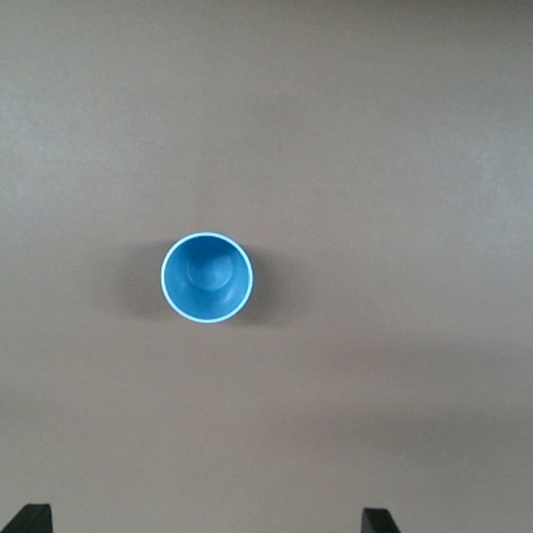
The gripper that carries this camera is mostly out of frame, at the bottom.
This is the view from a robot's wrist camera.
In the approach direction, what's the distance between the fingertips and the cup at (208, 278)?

15.9 inches

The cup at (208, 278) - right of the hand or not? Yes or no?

no

